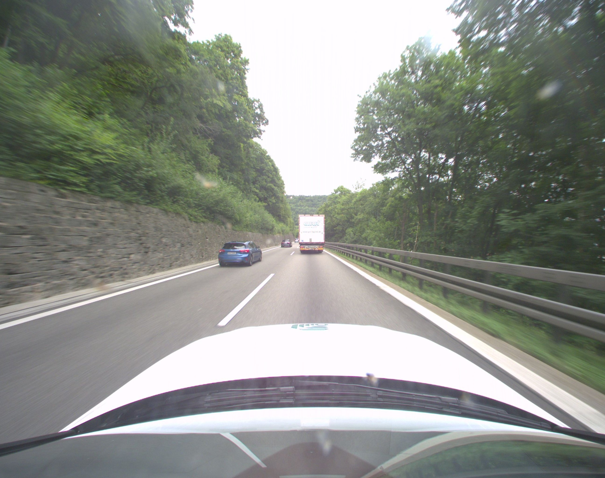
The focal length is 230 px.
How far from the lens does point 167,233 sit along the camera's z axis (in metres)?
11.3

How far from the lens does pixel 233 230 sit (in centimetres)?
2230

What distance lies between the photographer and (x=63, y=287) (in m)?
6.16

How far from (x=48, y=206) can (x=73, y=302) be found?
9.34ft

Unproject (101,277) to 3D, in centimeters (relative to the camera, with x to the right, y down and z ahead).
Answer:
(-659, 126, 726)

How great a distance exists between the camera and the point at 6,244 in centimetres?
520

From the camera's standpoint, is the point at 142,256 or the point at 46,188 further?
the point at 142,256

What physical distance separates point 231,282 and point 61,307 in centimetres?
417

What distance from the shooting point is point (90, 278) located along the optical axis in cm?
693

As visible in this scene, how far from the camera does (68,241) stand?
660 centimetres

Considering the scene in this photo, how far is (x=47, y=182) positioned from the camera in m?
6.84

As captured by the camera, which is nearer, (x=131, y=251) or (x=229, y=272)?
(x=131, y=251)

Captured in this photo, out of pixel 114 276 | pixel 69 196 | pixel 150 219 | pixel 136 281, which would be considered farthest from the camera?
pixel 150 219

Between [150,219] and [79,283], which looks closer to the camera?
[79,283]

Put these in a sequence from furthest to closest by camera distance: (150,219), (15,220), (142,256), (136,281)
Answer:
1. (150,219)
2. (142,256)
3. (136,281)
4. (15,220)

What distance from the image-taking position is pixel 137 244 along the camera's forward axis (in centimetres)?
925

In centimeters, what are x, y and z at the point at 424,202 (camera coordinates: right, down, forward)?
(842, -250, 1616)

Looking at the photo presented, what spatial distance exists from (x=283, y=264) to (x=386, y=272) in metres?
6.18

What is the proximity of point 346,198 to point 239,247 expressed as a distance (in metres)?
44.2

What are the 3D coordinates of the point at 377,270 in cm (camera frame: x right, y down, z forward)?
(335, 154, 1074)

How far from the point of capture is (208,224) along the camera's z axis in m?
16.6

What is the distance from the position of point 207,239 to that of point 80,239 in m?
8.86

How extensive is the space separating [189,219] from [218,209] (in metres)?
4.54
